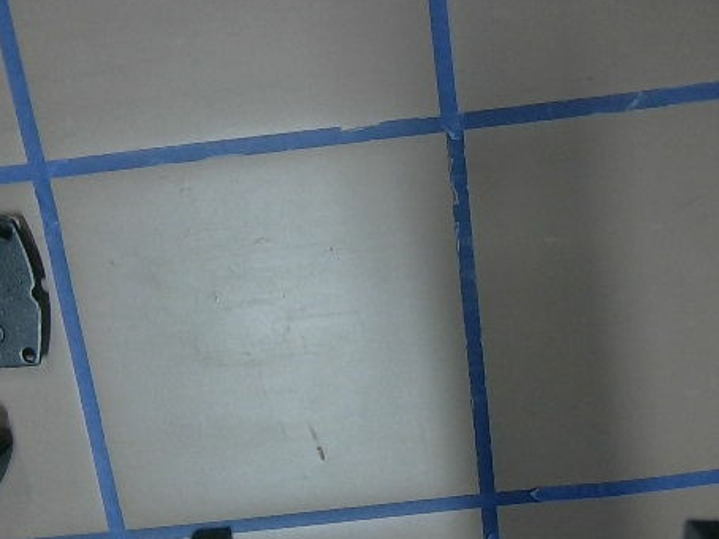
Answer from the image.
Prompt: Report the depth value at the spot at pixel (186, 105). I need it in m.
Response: Maybe 0.422 metres.

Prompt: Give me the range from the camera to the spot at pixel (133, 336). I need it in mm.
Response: Roughly 454 millimetres from the viewpoint.

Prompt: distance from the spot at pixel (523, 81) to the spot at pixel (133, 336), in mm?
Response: Looks like 276 millimetres.

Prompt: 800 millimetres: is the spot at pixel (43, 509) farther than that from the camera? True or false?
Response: False

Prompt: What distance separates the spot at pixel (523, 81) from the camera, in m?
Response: Around 0.410 metres.

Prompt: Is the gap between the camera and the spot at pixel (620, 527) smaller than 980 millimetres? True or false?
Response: True

